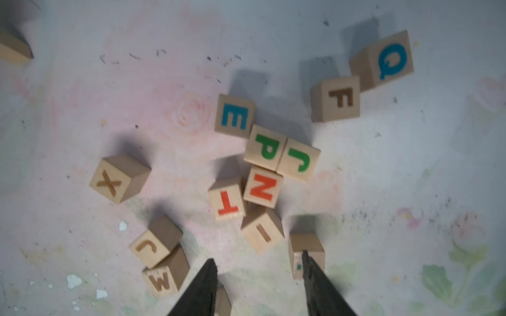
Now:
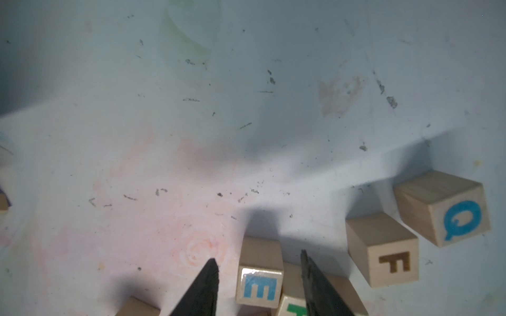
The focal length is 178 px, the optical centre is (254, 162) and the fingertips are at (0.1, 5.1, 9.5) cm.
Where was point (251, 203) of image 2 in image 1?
[234, 68]
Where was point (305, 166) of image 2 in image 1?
[279, 37]
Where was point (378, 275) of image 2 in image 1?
[328, 109]
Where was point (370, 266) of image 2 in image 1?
[322, 100]
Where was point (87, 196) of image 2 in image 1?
[99, 53]
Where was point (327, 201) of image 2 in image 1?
[296, 70]
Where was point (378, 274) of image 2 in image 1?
[328, 108]
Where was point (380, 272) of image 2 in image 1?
[330, 106]
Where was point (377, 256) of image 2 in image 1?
[327, 90]
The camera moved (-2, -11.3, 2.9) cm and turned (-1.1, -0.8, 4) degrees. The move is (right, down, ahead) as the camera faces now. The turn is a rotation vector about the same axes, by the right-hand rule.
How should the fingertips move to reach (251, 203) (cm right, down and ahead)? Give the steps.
In image 1: (234, 68)
Lens distortion: small, but non-square pixels can throw off triangulation
Depth ≈ 13.7 cm
Right of the camera ≈ -0.2 cm
Down from the camera ≈ 3.0 cm
Offset = (right, down, depth) - fingertips = (-0.2, 3.0, 13.7) - (0.1, 5.1, 9.5) = (-0.3, -2.1, 4.2) cm
Is that point where the fingertips would close? no
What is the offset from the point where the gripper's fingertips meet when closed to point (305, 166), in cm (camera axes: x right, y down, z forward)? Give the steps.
In image 1: (279, 37)
Lens distortion: small
With the camera's turn undone = (279, 37) rotated by (1.1, 0.8, -4) degrees = (273, 30)
Shift in y = 30 - 166 = -136 px
Pixels from centre = 30 - 162 = -132 px
Depth = (focal length * move down - pixels from centre * move ahead) / shift = (178 * (-11.3) - (-132) * 2.9) / (-136) = (-2011.4 - (-382.8)) / (-136) = -1628.6 / (-136) = 12.0 cm
Right of the camera = (x - centre x) * depth / focal length = (305 - 254) * 12.0 / 178 = 3.4 cm
Down from the camera = (y - centre y) * depth / focal length = (166 - 162) * 12.0 / 178 = 0.3 cm
Offset = (right, down, depth) - fingertips = (3.4, 0.3, 12.0) - (0.1, 5.1, 9.5) = (3.3, -4.8, 2.5) cm
Is that point where the fingertips would close? no
